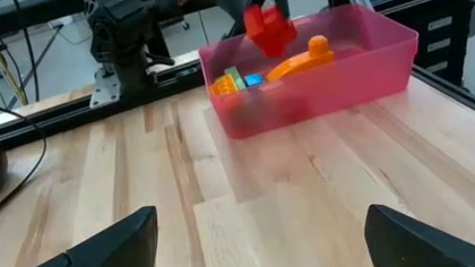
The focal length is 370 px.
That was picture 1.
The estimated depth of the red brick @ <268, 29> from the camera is 38.4 cm.
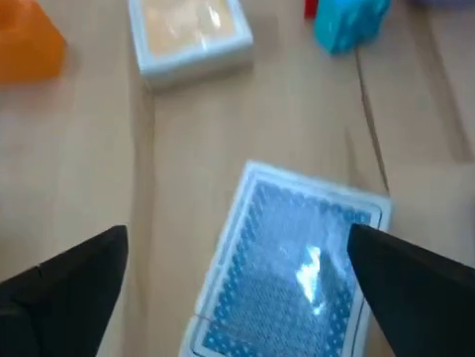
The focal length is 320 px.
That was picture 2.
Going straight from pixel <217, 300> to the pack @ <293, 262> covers 3.9 cm.
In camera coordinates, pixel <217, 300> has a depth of 14.4 cm.
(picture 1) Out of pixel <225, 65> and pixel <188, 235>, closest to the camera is pixel <188, 235>.
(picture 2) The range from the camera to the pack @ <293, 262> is 14.8 cm.
